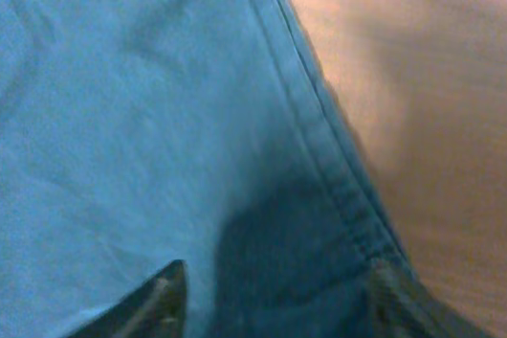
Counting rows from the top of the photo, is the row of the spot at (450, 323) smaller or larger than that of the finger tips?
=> larger
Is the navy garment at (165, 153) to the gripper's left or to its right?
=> left
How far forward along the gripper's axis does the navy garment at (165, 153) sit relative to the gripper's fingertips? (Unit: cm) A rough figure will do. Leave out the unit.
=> 6
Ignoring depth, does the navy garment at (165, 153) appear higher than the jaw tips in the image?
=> yes
